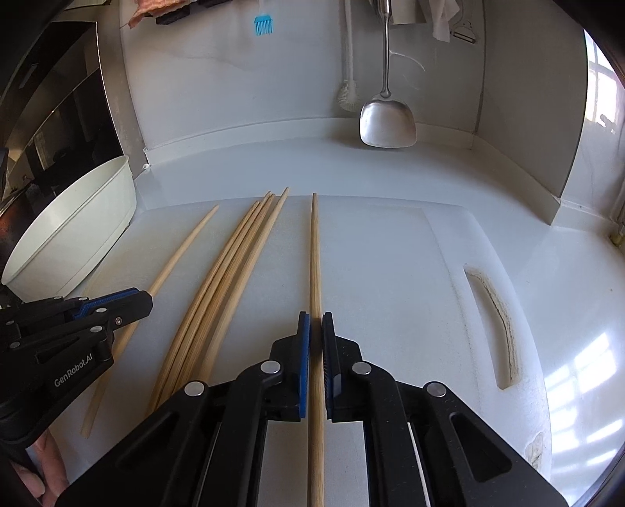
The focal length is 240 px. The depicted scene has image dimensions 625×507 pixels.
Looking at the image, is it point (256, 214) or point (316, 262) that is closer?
point (316, 262)

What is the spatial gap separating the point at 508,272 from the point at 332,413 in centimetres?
19.9

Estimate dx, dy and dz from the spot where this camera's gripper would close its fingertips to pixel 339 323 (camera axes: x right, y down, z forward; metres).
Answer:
(0.014, -0.003, 0.007)

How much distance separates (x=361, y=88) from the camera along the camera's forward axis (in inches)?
13.51

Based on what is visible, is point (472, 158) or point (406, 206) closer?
point (406, 206)

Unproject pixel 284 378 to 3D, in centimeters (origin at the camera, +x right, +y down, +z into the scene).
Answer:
(-1.0, 3.8, 7.5)

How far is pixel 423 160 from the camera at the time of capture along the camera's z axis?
12.84 inches

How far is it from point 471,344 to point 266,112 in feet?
1.57

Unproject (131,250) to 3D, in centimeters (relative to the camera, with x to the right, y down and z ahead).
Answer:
(-19.2, -1.7, 19.9)

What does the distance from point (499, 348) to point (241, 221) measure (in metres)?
0.22

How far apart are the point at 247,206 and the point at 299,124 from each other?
0.28 meters

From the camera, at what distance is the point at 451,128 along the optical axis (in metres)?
0.37

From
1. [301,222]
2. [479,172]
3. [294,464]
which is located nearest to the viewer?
[294,464]

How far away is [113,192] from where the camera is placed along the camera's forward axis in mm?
201

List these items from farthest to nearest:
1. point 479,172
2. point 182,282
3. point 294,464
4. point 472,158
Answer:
point 472,158 → point 479,172 → point 182,282 → point 294,464

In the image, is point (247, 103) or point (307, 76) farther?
point (247, 103)

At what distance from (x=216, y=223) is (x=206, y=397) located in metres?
0.18

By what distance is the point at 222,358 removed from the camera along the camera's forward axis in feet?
0.40

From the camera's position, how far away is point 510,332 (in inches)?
4.69

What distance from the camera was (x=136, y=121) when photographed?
0.36 meters

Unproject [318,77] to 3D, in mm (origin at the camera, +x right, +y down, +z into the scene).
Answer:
(8, -344, 339)

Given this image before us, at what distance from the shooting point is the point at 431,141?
1.309 feet

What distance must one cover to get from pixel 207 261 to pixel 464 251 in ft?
0.69

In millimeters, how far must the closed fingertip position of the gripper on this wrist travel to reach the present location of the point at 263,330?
30

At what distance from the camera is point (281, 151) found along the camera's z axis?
0.37m

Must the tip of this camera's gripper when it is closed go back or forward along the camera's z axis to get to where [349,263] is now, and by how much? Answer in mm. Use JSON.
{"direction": "forward", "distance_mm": 39}

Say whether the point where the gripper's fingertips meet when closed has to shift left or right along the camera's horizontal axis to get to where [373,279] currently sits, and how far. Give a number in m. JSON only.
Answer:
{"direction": "right", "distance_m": 0.038}
